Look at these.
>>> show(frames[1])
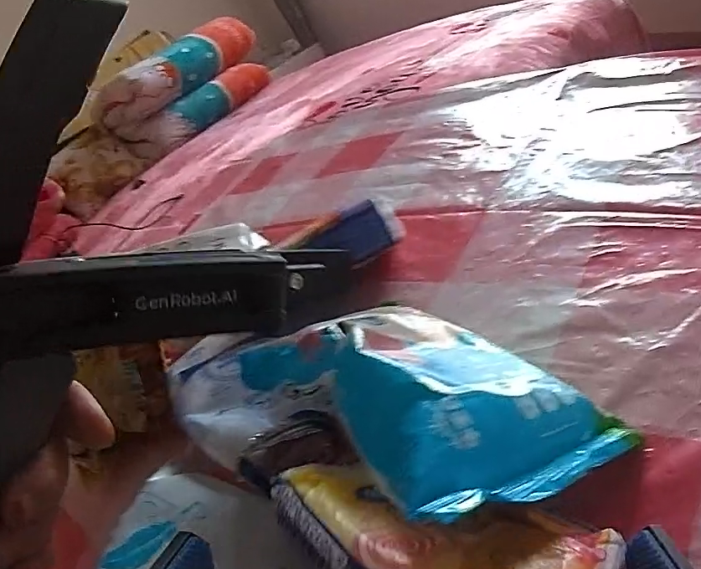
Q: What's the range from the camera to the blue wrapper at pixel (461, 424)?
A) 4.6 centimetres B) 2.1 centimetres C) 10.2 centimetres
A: C
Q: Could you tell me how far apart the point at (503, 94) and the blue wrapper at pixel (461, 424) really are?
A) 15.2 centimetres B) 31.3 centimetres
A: B
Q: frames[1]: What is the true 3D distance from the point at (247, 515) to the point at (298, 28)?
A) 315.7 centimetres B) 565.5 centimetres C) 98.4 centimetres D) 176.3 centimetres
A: A
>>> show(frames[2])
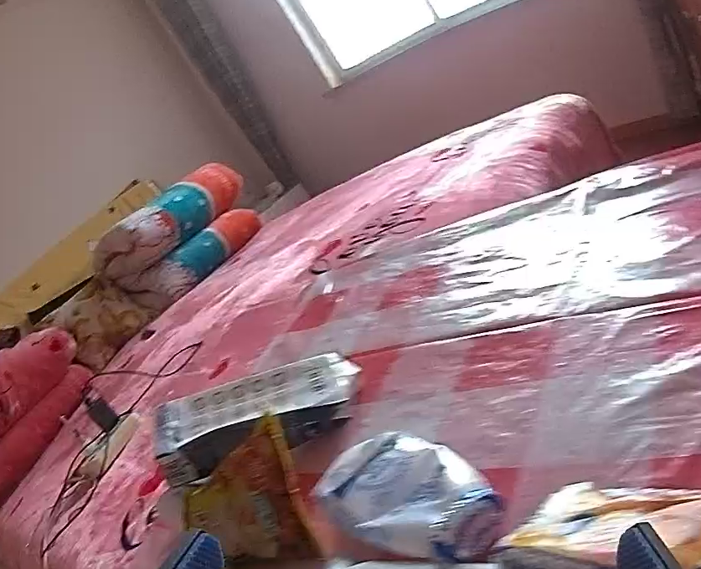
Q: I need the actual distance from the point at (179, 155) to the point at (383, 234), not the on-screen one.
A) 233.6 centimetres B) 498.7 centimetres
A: A
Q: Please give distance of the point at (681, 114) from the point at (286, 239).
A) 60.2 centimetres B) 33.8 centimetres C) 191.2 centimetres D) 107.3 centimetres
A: C
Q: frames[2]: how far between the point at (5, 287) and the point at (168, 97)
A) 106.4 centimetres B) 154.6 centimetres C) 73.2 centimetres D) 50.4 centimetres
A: B
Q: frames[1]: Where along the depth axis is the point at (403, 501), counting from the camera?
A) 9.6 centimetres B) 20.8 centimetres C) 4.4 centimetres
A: A
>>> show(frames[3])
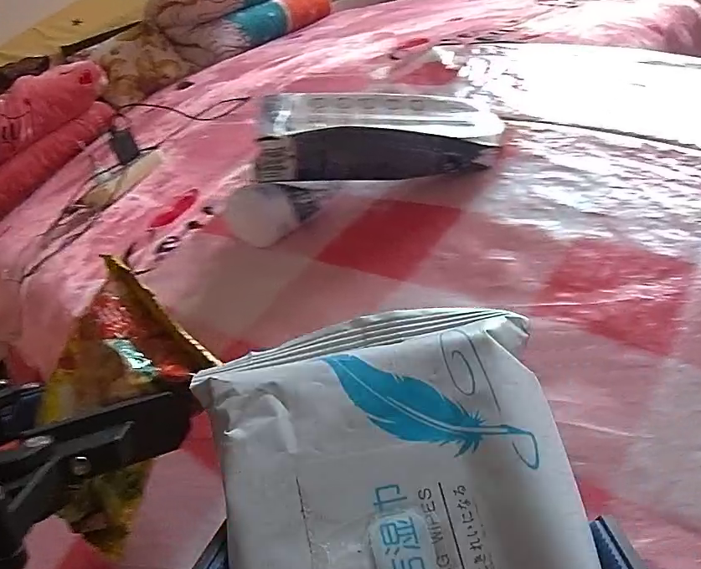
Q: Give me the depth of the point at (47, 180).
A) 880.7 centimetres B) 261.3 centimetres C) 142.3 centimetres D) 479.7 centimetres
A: C
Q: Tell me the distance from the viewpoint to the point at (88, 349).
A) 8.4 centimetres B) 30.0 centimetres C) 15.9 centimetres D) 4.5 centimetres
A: C
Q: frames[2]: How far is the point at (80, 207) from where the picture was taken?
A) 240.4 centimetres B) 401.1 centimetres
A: A
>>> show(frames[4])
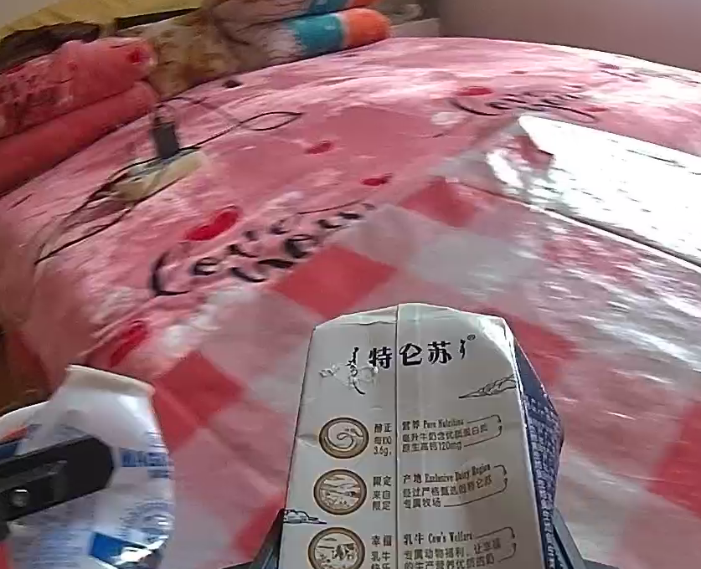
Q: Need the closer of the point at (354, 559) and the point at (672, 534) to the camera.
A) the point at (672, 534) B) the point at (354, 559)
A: B
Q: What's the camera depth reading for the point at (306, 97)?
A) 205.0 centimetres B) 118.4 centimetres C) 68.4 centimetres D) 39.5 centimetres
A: B
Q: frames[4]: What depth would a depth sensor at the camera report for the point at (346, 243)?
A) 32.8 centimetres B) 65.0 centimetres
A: A
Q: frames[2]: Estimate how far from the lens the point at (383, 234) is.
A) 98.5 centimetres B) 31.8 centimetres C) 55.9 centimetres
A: A
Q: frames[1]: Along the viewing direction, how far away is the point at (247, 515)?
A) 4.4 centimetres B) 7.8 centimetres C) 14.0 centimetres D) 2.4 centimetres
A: C
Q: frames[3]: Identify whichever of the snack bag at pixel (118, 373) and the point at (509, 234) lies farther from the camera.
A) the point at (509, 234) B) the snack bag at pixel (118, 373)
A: A
